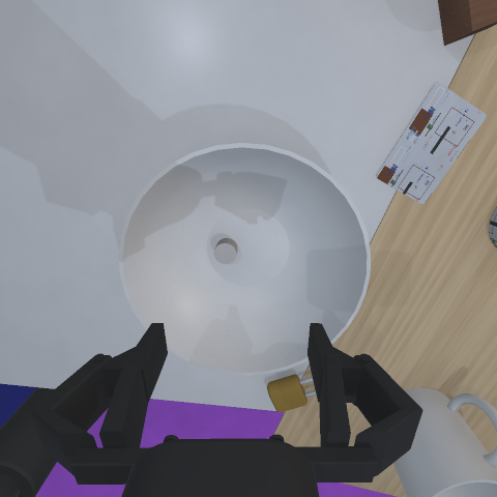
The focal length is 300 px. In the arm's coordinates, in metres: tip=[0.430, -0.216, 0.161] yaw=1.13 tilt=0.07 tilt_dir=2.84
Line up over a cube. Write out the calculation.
Cube: pixel (473, 16)
Spot straight below the gripper: (247, 254)
Error right in the picture ≈ 0.152 m
Error up in the picture ≈ 0.184 m
Picture right, in the arm's axes = (cos(yaw), sin(yaw)) = (cos(1.13), sin(1.13)) = (0.427, 0.904)
Picture up, in the arm's axes = (-sin(yaw), cos(yaw)) = (-0.904, 0.427)
Move = error right × picture right + error up × picture up = 0.152 × (0.427, 0.904) + 0.184 × (-0.904, 0.427) = (-0.101, 0.216) m
New position = tip + move = (0.430, -0.216) + (-0.101, 0.216) = (0.329, 0.000) m
Distance to move = √((-0.101)² + 0.216²) = 0.238 m
Lined up already (within 0.02 m)? 0.238 ≥ 0.02, so no
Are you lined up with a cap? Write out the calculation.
Cap: pixel (226, 251)
Spot straight below the gripper: (247, 254)
Error right in the picture ≈ -0.019 m
Error up in the picture ≈ 0.009 m
Picture right, in the arm's axes = (cos(yaw), sin(yaw)) = (cos(1.13), sin(1.13)) = (0.427, 0.904)
Picture up, in the arm's axes = (-sin(yaw), cos(yaw)) = (-0.904, 0.427)
Move = error right × picture right + error up × picture up = -0.019 × (0.427, 0.904) + 0.009 × (-0.904, 0.427) = (-0.016, -0.013) m
New position = tip + move = (0.430, -0.216) + (-0.016, -0.013) = (0.414, -0.229) m
Distance to move = √((-0.016)² + (-0.013)²) = 0.021 m
Lined up (within 0.02 m)? 0.021 ≥ 0.02, so no
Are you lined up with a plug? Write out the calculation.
Plug: pixel (289, 392)
Spot straight below the gripper: (247, 254)
Error right in the picture ≈ 0.047 m
Error up in the picture ≈ -0.153 m
Picture right, in the arm's axes = (cos(yaw), sin(yaw)) = (cos(1.13), sin(1.13)) = (0.427, 0.904)
Picture up, in the arm's axes = (-sin(yaw), cos(yaw)) = (-0.904, 0.427)
Move = error right × picture right + error up × picture up = 0.047 × (0.427, 0.904) + (-0.153) × (-0.904, 0.427) = (0.158, -0.023) m
New position = tip + move = (0.430, -0.216) + (0.158, -0.023) = (0.588, -0.239) m
Distance to move = √(0.158² + (-0.023)²) = 0.160 m
Lined up (within 0.02 m)? 0.160 ≥ 0.02, so no
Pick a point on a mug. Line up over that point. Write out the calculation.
Mug: pixel (454, 451)
Spot straight below the gripper: (247, 254)
Error right in the picture ≈ 0.194 m
Error up in the picture ≈ -0.164 m
Picture right, in the arm's axes = (cos(yaw), sin(yaw)) = (cos(1.13), sin(1.13)) = (0.427, 0.904)
Picture up, in the arm's axes = (-sin(yaw), cos(yaw)) = (-0.904, 0.427)
Move = error right × picture right + error up × picture up = 0.194 × (0.427, 0.904) + (-0.164) × (-0.904, 0.427) = (0.231, 0.105) m
New position = tip + move = (0.430, -0.216) + (0.231, 0.105) = (0.661, -0.111) m
Distance to move = √(0.231² + 0.105²) = 0.254 m
Lined up already (within 0.02 m)? 0.254 ≥ 0.02, so no
